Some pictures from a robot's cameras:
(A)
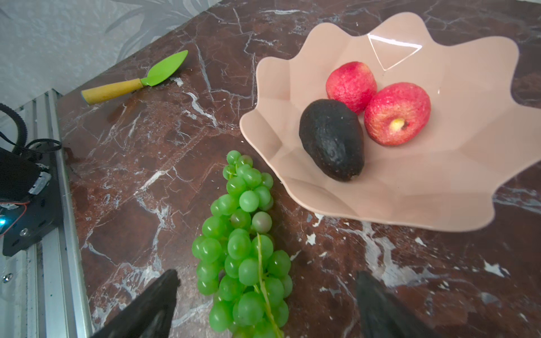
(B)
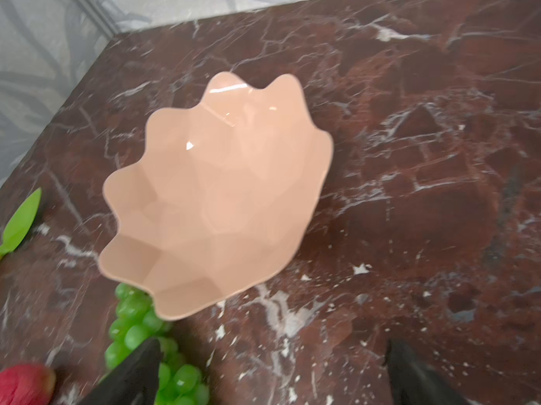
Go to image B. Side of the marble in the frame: right.
